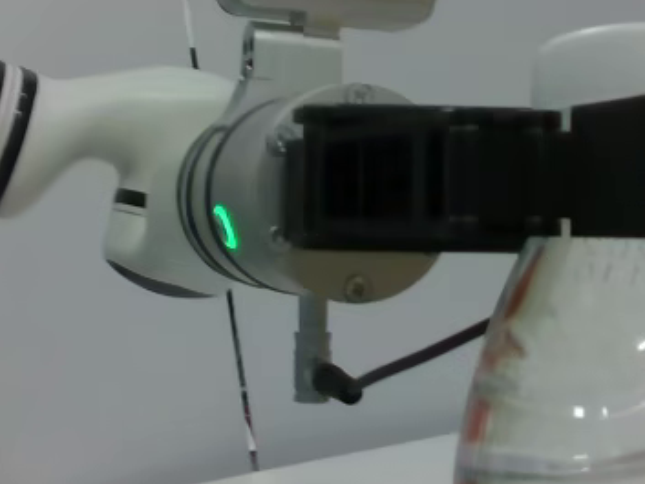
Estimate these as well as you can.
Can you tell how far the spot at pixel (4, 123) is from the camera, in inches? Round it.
Roughly 16in
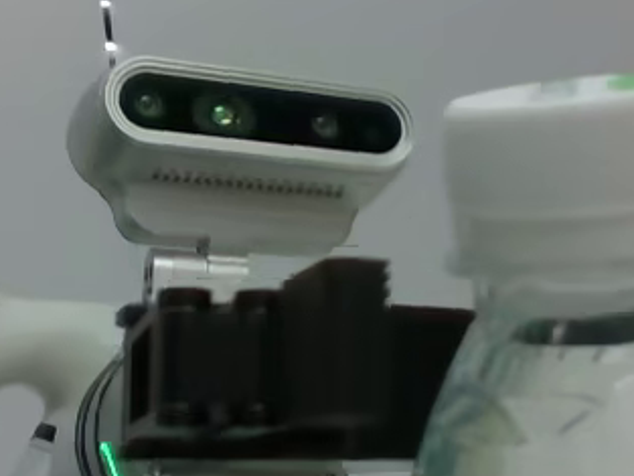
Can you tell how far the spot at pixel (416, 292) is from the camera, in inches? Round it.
Roughly 34in
